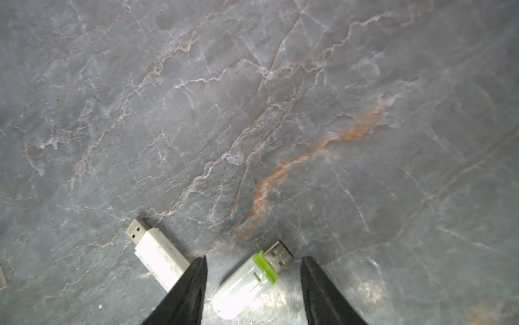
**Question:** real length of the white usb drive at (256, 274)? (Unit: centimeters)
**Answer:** 5.3 centimeters

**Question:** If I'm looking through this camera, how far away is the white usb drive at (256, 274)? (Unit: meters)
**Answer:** 0.098 meters

